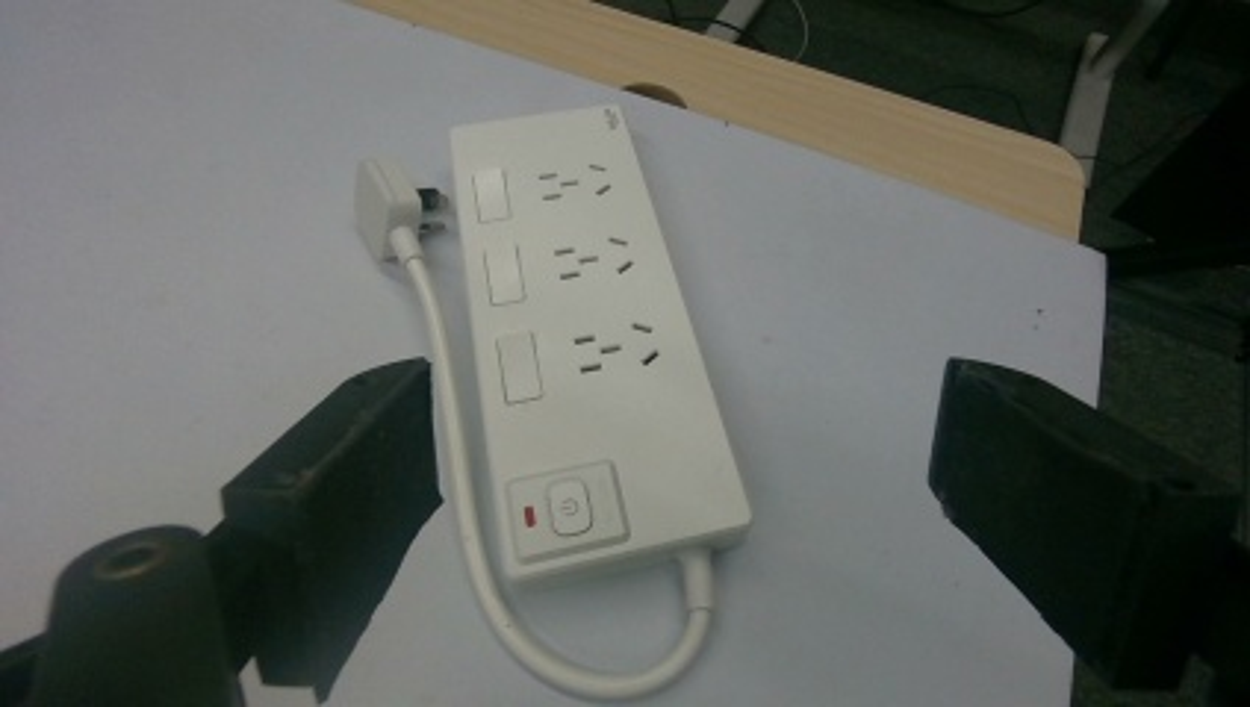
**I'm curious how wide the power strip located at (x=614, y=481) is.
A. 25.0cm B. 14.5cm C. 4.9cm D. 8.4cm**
D

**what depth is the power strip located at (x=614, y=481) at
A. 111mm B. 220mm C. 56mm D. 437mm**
B

